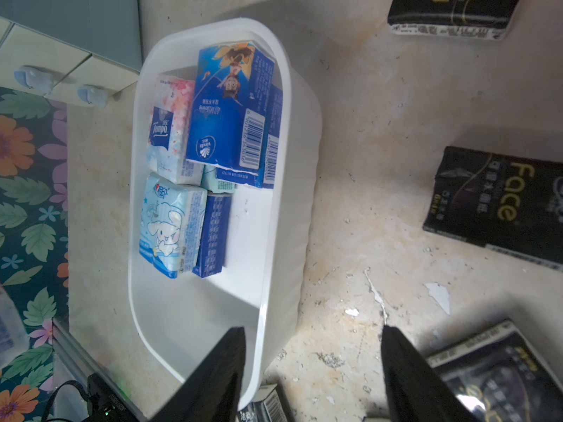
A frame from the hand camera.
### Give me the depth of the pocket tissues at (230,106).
5.9 inches

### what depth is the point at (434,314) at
5.7 inches

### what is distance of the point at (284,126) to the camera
5.0 inches

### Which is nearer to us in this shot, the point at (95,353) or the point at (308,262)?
the point at (308,262)

